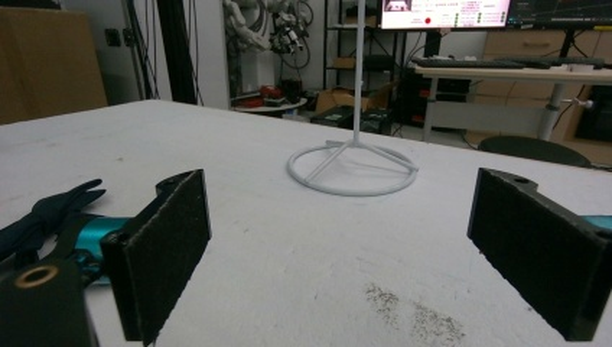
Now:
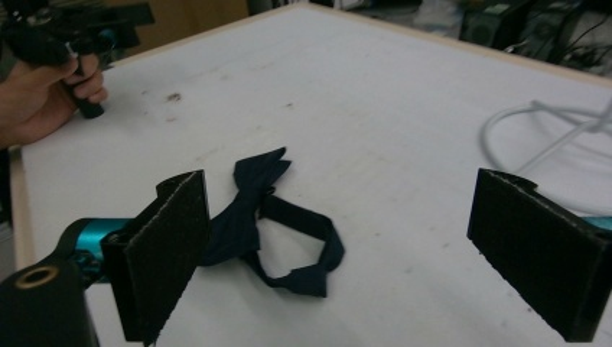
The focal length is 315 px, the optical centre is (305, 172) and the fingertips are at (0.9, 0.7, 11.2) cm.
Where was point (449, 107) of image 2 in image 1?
[266, 150]
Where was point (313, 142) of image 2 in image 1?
[138, 180]
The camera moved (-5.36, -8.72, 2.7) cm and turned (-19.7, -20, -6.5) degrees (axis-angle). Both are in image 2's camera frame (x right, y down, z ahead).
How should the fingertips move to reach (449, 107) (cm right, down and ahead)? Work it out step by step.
In image 1: (266, 150)
Lens distortion: small
Corrected for the turn = (266, 150) rotated by (19.7, 20, 6.5) degrees = (390, 33)
Disparity in y = 33 - 107 = -74 px
Pixels from centre = 33 - 172 = -139 px
Depth = (focal length × move down - pixels from centre × move ahead) / disparity = (315 × (-8.72) - (-139) × 2.7) / (-74) = (-2746.8 - (-375.3)) / (-74) = -2371.5 / (-74) = 32.0 cm
Right of the camera = (x - centre x) × depth / focal length = (449 - 305) × 32.0 / 315 = 14.6 cm
Down from the camera = (y - centre y) × depth / focal length = (107 - 172) × 32.0 / 315 = -6.6 cm
From the fingertips = (right, down, depth) - fingertips = (14.6, -6.6, 32.0) - (0.9, 0.7, 11.2) = (13.7, -7.3, 20.8) cm
Between the fingers? no
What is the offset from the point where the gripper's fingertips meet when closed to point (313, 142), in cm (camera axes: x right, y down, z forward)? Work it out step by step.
In image 1: (138, 180)
Lens distortion: small
Corrected for the turn = (138, 180) rotated by (19.7, 20, 6.5) degrees = (262, 60)
Disparity in y = 60 - 142 = -82 px
Pixels from centre = 60 - 172 = -112 px
Depth = (focal length × move down - pixels from centre × move ahead) / disparity = (315 × (-8.72) - (-112) × 2.7) / (-82) = (-2746.8 - (-302.4)) / (-82) = -2444.4 / (-82) = 29.8 cm
Right of the camera = (x - centre x) × depth / focal length = (313 - 305) × 29.8 / 315 = 0.8 cm
Down from the camera = (y - centre y) × depth / focal length = (142 - 172) × 29.8 / 315 = -2.8 cm
From the fingertips = (right, down, depth) - fingertips = (0.8, -2.8, 29.8) - (0.9, 0.7, 11.2) = (-0.1, -3.5, 18.6) cm
Between the fingers? no
